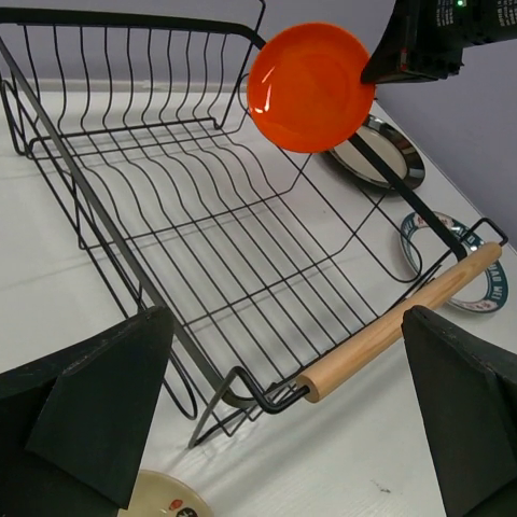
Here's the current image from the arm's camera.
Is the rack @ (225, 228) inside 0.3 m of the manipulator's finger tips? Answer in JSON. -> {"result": false}
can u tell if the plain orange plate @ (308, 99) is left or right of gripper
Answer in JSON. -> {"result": "right"}
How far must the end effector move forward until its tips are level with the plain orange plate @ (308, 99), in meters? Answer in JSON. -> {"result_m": 0.376}
